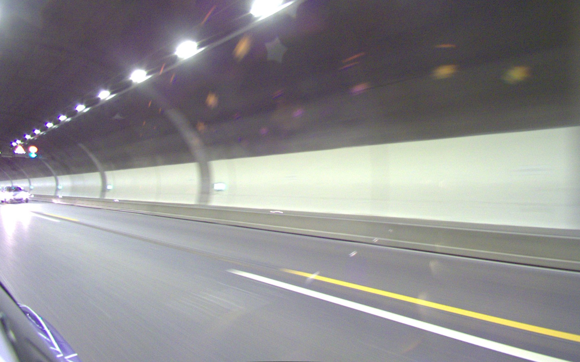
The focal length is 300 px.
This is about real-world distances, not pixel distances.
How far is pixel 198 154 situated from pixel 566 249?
63.7 feet

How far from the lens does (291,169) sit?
15965 mm

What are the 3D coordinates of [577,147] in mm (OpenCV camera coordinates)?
(8502, -935, 8778)

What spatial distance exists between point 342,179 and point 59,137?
3308 centimetres

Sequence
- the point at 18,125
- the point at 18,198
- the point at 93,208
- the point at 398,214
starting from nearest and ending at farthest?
1. the point at 398,214
2. the point at 93,208
3. the point at 18,198
4. the point at 18,125

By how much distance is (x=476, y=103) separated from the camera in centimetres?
986

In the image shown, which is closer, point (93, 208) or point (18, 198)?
point (93, 208)

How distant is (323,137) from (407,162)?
3890 mm

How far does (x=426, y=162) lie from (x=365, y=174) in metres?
2.59

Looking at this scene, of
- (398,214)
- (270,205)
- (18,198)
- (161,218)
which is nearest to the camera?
(398,214)

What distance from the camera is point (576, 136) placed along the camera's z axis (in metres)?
8.74

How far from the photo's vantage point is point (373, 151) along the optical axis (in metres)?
12.8

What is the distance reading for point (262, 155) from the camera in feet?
56.1

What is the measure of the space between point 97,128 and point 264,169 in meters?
18.4

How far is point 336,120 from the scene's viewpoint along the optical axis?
43.3ft

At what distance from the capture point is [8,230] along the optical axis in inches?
424

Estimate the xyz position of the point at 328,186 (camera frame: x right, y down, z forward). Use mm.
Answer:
(2078, 295, 14489)

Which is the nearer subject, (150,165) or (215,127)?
(215,127)

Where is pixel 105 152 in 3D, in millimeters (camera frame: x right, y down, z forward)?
(-17992, -2675, 30154)

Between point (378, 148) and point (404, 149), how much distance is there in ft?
3.43

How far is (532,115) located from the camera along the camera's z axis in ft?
30.2

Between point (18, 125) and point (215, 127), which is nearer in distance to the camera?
point (215, 127)

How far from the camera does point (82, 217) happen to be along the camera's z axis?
49.9 feet
